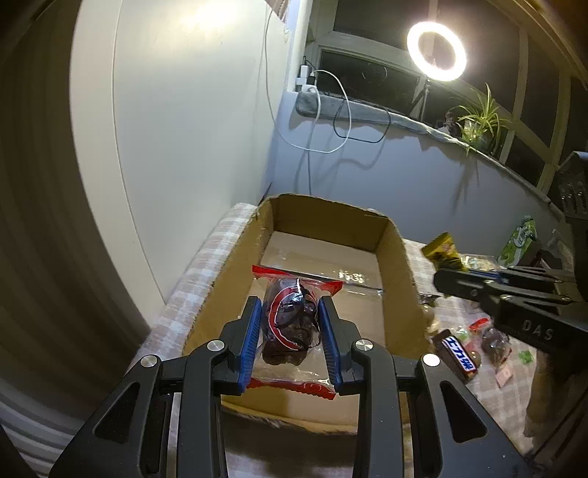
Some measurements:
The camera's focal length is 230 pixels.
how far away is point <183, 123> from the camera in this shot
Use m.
0.187
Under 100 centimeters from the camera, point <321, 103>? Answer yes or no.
Yes.
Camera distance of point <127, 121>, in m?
0.112
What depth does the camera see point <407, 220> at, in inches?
30.4
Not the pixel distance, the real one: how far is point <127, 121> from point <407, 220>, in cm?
86.5
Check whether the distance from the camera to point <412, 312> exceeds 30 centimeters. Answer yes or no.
No.
